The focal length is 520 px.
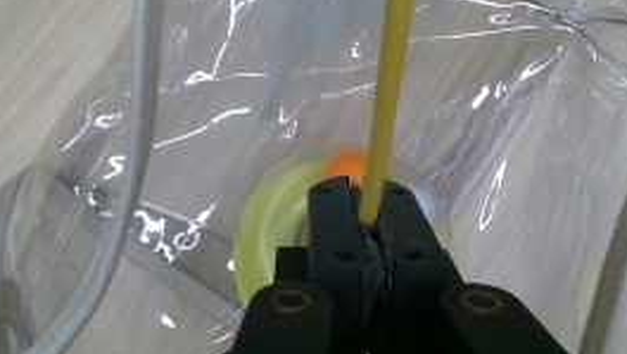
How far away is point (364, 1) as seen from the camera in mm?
288

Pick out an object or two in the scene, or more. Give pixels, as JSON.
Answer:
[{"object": "white cord handles", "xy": [146, 53]}, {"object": "small orange ball", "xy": [347, 162]}]

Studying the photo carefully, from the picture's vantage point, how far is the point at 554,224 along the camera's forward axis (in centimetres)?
27.7

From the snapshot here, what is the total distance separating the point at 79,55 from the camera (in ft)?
0.956

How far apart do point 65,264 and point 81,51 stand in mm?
121

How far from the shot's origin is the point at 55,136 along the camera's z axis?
28.6 centimetres

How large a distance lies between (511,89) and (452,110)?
0.113 feet

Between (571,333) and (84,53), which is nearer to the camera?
(571,333)

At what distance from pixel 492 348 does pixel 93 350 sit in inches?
10.48

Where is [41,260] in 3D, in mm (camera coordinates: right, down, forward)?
(-151, 46, 281)

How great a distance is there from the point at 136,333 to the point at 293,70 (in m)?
0.168

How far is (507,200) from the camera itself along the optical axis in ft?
0.914

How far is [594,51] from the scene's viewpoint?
0.284 m

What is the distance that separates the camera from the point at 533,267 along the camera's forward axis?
0.275 m

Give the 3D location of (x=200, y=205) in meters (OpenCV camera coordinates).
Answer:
(-0.061, 0.016, 0.279)

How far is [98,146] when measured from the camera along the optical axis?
28.5cm
